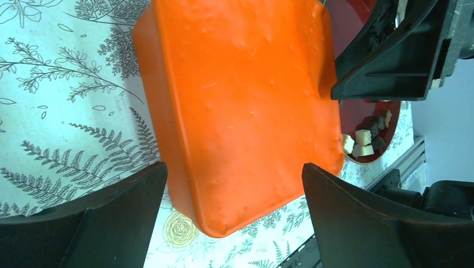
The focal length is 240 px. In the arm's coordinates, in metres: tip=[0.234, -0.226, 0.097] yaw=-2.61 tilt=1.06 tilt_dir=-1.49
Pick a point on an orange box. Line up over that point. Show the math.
Orange box: at (236, 56)
Spot straight below the gripper: (210, 163)
Error right in the image ≈ 0.021 m
Error up in the image ≈ 0.081 m
Image right, in the arm's axes = (cos(yaw), sin(yaw)) = (cos(-2.61), sin(-2.61)) = (-0.862, -0.507)
Image up, in the arm's axes = (-sin(yaw), cos(yaw)) = (0.507, -0.862)
Move = error right × image right + error up × image up = 0.021 × (-0.862, -0.507) + 0.081 × (0.507, -0.862) = (0.023, -0.080) m
Target = tip + move = (0.234, -0.226) + (0.023, -0.080) = (0.257, -0.306) m
Distance to move = √(0.023² + (-0.080)²) = 0.083 m
Lined up before the move (within 0.02 m)? 0.083 ≥ 0.02, so no
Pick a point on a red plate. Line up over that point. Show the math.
Red plate: at (349, 11)
Spot straight below the gripper: (210, 163)
Error right in the image ≈ 0.301 m
Error up in the image ≈ 0.238 m
Image right, in the arm's axes = (cos(yaw), sin(yaw)) = (cos(-2.61), sin(-2.61)) = (-0.862, -0.507)
Image up, in the arm's axes = (-sin(yaw), cos(yaw)) = (0.507, -0.862)
Move = error right × image right + error up × image up = 0.301 × (-0.862, -0.507) + 0.238 × (0.507, -0.862) = (-0.139, -0.358) m
Target = tip + move = (0.234, -0.226) + (-0.139, -0.358) = (0.095, -0.584) m
Distance to move = √((-0.139)² + (-0.358)²) = 0.384 m
Lined up before the move (within 0.02 m)? 0.384 ≥ 0.02, so no
